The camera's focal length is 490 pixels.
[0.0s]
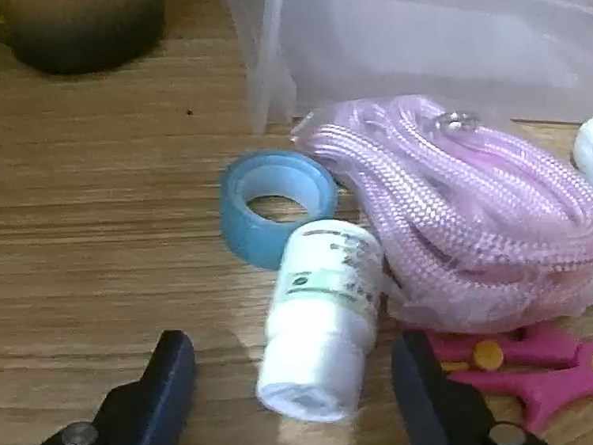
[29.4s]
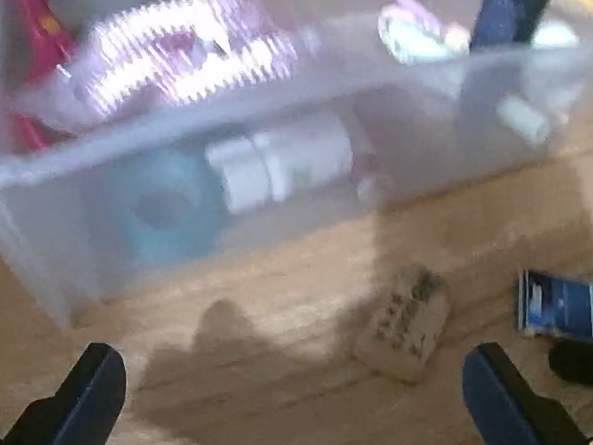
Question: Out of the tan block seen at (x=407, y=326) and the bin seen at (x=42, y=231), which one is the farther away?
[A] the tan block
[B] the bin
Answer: [A] the tan block

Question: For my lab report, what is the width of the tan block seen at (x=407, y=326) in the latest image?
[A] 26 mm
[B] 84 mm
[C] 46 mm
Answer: [A] 26 mm

